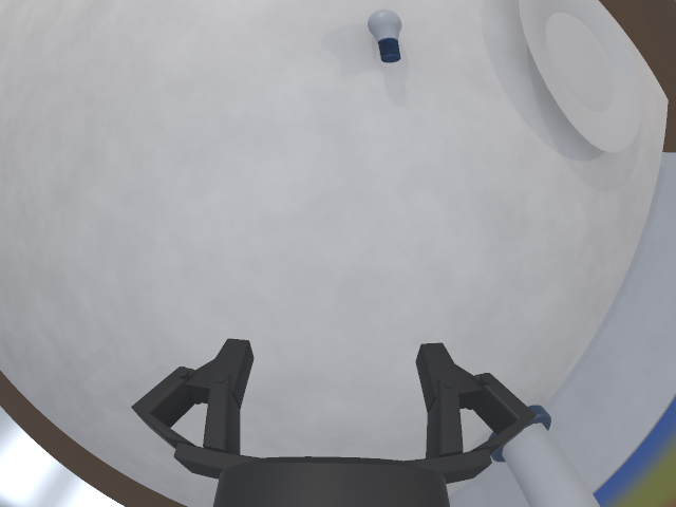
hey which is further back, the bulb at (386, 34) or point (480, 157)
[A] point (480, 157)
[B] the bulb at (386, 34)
[A] point (480, 157)
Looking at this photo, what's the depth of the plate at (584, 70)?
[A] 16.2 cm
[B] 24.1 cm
[A] 16.2 cm
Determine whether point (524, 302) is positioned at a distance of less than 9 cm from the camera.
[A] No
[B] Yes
[A] No
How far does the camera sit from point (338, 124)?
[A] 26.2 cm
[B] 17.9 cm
[B] 17.9 cm
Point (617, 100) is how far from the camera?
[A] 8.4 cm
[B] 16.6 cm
[B] 16.6 cm
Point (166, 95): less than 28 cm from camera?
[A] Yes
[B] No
[A] Yes
